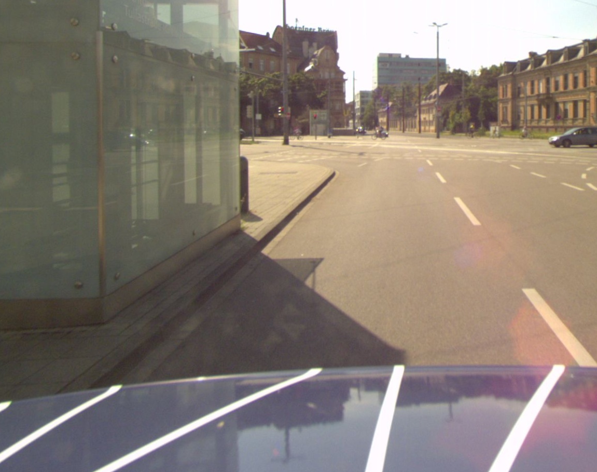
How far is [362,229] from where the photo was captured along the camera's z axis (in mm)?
7930

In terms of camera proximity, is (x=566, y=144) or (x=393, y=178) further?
(x=566, y=144)

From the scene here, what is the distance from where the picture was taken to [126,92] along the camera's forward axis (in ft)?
13.4

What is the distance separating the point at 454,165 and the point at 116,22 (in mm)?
16860

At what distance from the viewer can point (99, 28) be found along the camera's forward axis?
12.2 feet

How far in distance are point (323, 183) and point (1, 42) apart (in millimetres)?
10626

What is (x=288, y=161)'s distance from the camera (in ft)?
80.5

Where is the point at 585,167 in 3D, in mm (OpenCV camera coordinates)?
(11160, -2409, 16459)

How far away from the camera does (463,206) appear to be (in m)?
9.50

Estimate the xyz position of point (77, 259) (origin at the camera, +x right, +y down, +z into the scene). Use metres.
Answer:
(-1.51, 0.11, 3.93)

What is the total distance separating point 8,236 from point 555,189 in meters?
11.1

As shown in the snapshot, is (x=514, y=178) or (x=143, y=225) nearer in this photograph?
(x=143, y=225)

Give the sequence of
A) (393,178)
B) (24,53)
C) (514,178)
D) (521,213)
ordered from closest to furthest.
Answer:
(24,53) → (521,213) → (514,178) → (393,178)

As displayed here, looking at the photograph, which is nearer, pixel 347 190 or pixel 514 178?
pixel 347 190

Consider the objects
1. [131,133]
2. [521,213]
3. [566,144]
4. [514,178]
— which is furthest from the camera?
[566,144]

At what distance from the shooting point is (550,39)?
1726cm

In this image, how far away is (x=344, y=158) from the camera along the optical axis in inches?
991

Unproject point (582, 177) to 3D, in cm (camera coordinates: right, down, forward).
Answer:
(893, -166, 1337)

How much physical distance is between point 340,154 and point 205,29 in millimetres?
22788

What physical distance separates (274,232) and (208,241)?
1.63m

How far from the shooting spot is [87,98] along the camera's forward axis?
142 inches

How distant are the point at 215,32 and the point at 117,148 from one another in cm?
259

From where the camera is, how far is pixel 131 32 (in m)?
4.12
